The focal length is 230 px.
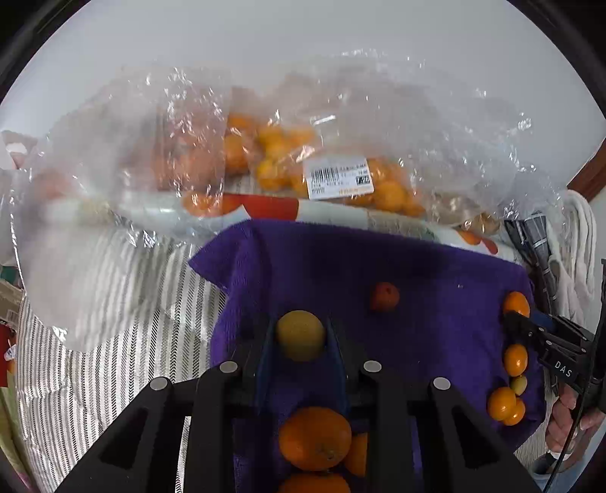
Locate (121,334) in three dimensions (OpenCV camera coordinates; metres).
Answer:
(-0.123, 0.049, 0.120)

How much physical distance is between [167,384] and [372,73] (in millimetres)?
259

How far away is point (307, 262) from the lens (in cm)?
14.8

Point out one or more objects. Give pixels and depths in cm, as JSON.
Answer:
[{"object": "small red fruit", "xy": [384, 297], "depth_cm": 15.2}, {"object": "purple towel", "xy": [435, 273], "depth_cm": 17.7}, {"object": "striped sheet", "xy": [113, 303], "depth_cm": 12.7}, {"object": "round yellowish fruit", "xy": [300, 339], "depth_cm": 11.3}]

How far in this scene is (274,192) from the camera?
7.39 inches

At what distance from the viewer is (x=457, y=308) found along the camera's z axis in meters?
0.178

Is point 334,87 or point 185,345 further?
point 334,87

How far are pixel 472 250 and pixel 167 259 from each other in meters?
0.262

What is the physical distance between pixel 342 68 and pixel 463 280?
0.232 m

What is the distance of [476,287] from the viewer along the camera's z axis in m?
0.191

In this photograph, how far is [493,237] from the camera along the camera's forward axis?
235mm

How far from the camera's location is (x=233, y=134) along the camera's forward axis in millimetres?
178

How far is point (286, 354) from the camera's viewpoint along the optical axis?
11.6cm

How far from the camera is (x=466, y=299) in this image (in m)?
0.184

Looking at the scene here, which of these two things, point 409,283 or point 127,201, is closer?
point 127,201

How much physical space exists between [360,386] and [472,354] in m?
0.168

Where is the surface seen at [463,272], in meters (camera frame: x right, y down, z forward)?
(0.155, 0.009, 0.182)
